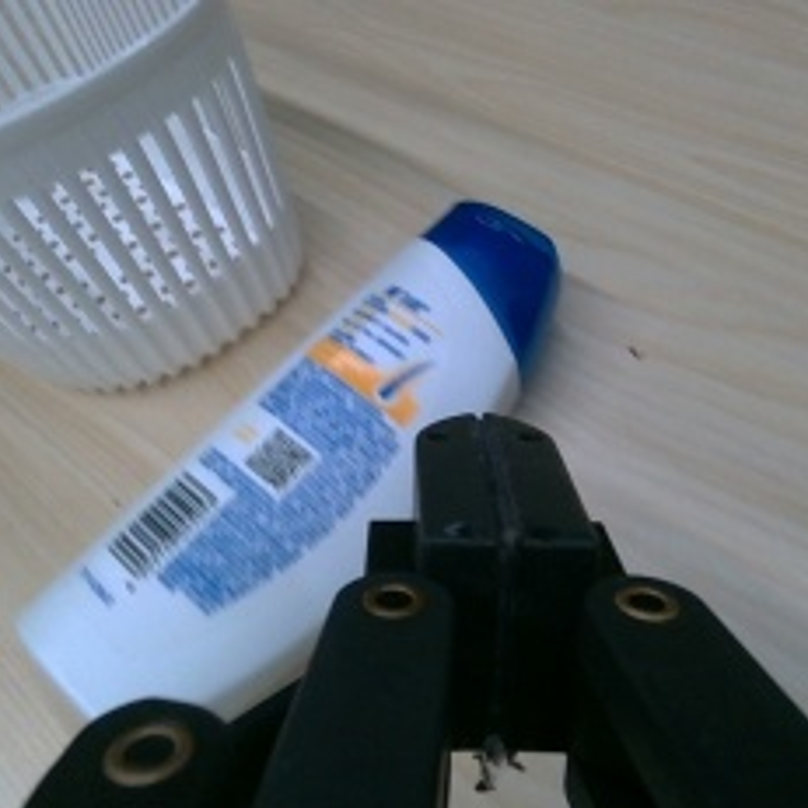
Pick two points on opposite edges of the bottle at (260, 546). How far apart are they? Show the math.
Physical span ≈ 16.2 cm
Endpoints: (88, 713), (559, 259)
Span in pixels = sqrt((559 - 88)^2 + (713 - 259)^2) = 654 px
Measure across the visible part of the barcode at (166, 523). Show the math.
Physical span ≈ 2.5 cm
Endpoints: (125, 565), (204, 485)
Span in pixels = sqrt((204 - 125)^2 + (565 - 485)^2) = 112 px
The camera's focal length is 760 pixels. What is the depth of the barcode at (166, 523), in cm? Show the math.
Distance = focal length * physical span / span in pixels = 760 * 2.5 / 112 = 17.0 cm
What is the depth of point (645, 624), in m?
0.07
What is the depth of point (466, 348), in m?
0.20
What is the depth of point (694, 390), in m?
0.21
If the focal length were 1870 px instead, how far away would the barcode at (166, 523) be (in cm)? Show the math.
Distance = focal length * physical span / span in pixels = 1870 * 2.5 / 112 = 41.7 cm
